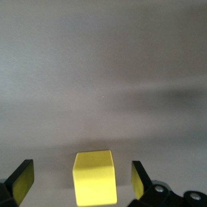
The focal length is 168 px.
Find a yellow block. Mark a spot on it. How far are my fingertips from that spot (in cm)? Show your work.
Where the fingertips would meet: pixel (84, 164), depth ≈ 16.4 cm
Yellow block: pixel (94, 176), depth ≈ 19.5 cm
Forward = object depth - fingertip depth = 19.5 - 16.4 = 3.1 cm
Right of the fingertips ≈ 1.0 cm
Down from the fingertips ≈ 2.6 cm
Distance = √(forward² + right² + down²) = √(3.1² + 1.0² + 2.6²) = 4.2 cm
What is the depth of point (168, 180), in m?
0.249
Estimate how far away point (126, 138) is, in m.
0.241
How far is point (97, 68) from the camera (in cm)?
22.8
